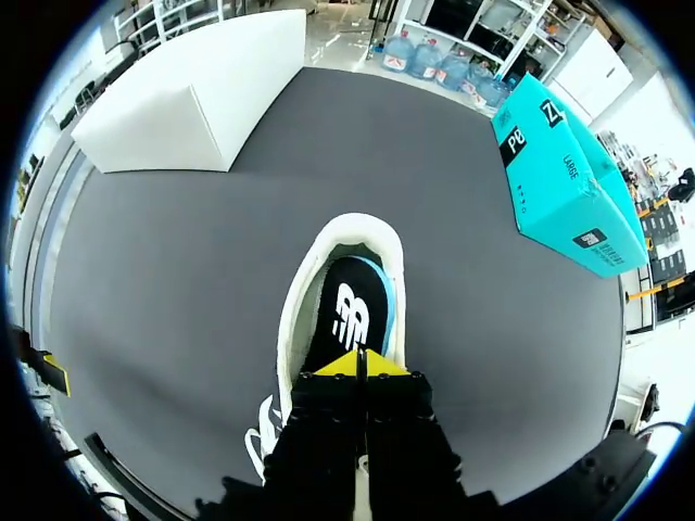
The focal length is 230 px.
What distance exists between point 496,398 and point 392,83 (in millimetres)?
549

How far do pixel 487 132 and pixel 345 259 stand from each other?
1.378ft

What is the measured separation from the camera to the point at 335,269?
0.14 meters

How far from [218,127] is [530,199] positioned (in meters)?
0.41

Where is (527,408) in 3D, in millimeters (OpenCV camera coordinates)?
(235, 203, 215)

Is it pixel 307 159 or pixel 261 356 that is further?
pixel 307 159

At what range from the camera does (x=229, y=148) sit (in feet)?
0.69

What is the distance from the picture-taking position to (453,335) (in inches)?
8.88

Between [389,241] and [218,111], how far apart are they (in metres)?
0.22

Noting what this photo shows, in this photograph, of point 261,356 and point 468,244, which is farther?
point 468,244

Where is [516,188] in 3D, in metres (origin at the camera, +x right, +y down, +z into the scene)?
(0.245, -0.126, 0.289)

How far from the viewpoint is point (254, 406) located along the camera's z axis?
17.4 centimetres

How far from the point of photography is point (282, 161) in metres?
0.25

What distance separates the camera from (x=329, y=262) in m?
0.14

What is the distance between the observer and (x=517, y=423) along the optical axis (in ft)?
0.68

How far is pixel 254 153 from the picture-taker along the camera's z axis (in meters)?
0.24

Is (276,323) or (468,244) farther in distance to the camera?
(468,244)

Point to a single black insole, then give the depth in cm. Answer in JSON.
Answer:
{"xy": [351, 309], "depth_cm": 13.3}
